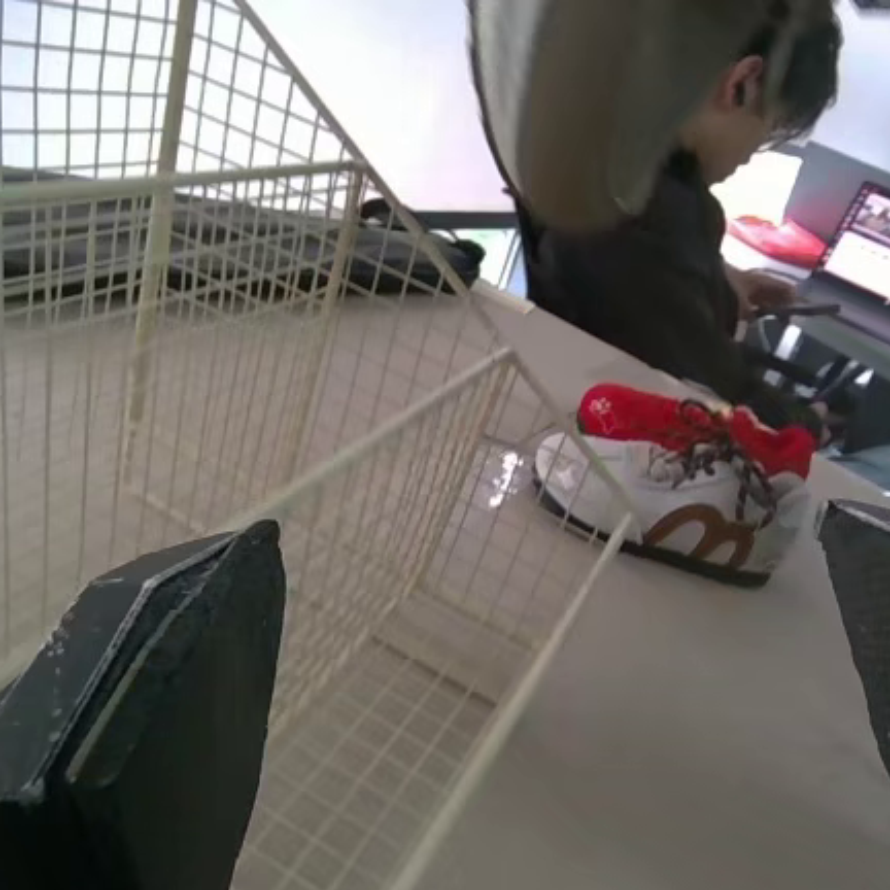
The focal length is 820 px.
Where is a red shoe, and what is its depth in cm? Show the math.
Pixel: (623, 413)
Endpoints: (580, 403), (812, 453)
Size in the image = sqrt((812 - 580)^2 + (453 - 403)^2) = 237 px
Real size ≈ 15.2 cm
Depth = focal length * real size / size in the image = 820 * 15.2 / 237 = 52.6 cm
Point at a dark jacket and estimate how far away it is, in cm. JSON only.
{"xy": [645, 287], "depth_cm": 91.4}
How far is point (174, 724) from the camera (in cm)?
6.5
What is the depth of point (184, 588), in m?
0.07
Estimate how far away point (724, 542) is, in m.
0.47
